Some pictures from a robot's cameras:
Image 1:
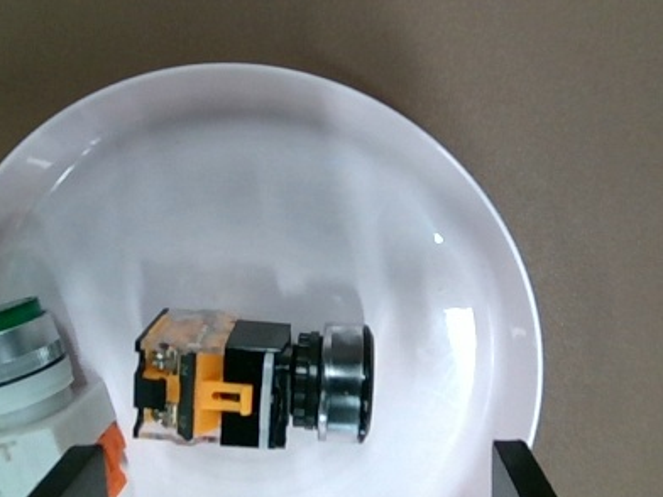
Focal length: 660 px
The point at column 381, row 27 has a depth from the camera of 195mm.
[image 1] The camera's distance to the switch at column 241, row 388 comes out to 180mm.
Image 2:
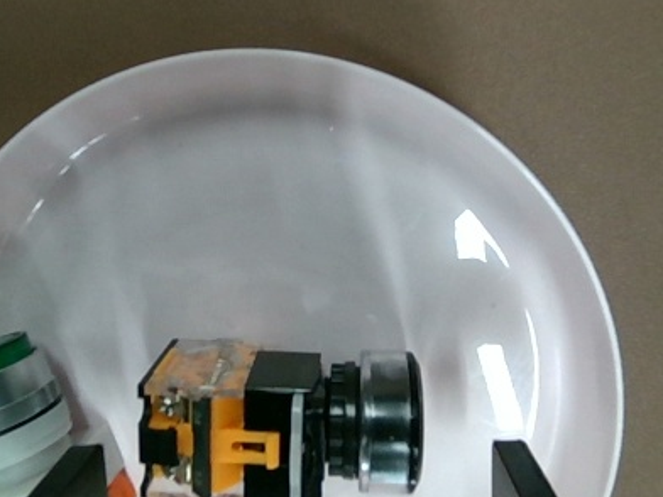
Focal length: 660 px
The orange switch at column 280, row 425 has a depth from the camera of 151mm.
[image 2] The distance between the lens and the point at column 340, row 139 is 168mm.
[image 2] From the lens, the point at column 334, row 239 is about 175mm away.
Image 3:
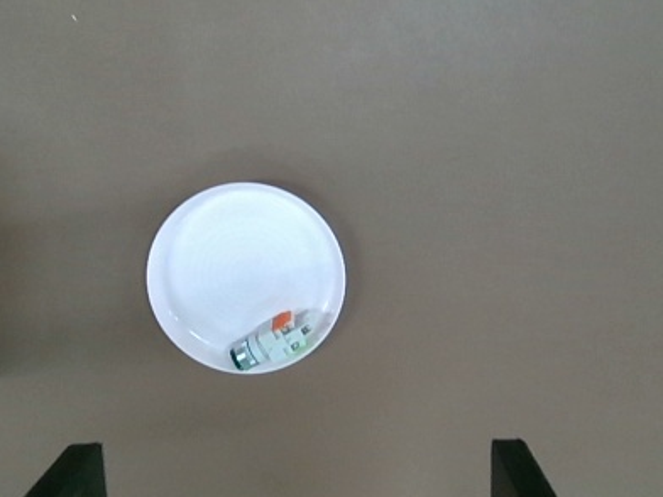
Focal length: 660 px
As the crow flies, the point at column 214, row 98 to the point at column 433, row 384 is 349mm.
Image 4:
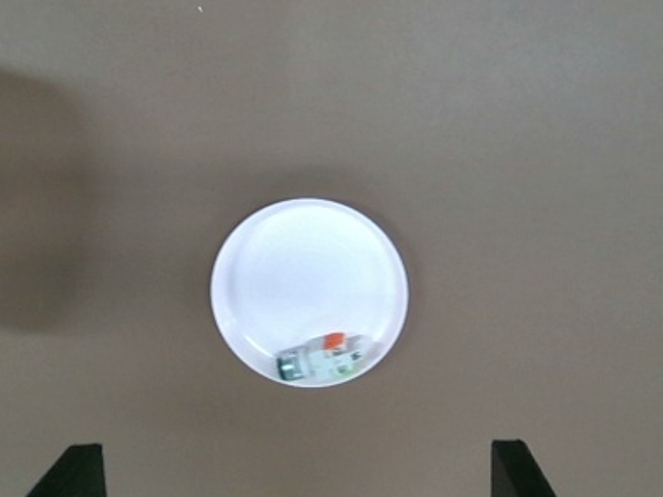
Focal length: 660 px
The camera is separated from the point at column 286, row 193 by 617mm.
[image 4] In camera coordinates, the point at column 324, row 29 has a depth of 581mm.
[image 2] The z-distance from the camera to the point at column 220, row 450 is 152mm.
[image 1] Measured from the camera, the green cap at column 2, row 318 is 189mm away.
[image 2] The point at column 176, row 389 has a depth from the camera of 152mm.
